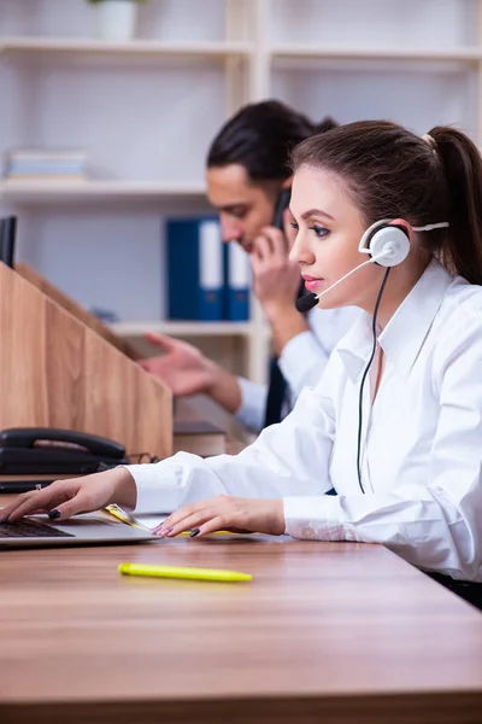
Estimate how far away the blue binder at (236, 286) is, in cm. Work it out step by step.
Edges: (236, 242), (237, 321)
True size across the line of sight ≈ 20.4 cm
Size in pixels = sqrt((237 - 236)^2 + (321 - 242)^2) = 79 px
Focal length ≈ 1770 px
Depth = focal length * true size / size in pixels = 1770 * 20.4 / 79 = 457.1 cm
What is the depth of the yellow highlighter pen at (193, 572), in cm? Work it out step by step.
Edges: (118, 568), (252, 578)
True size across the line of sight ≈ 14.2 cm
Size in pixels = sqrt((252 - 118)^2 + (578 - 568)^2) = 134 px
Depth = focal length * true size / size in pixels = 1770 * 14.2 / 134 = 187.6 cm
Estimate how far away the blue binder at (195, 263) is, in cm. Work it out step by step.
Edges: (195, 218), (194, 320)
True size across the line of sight ≈ 26.6 cm
Size in pixels = sqrt((195 - 194)^2 + (320 - 218)^2) = 102 px
Depth = focal length * true size / size in pixels = 1770 * 26.6 / 102 = 461.6 cm
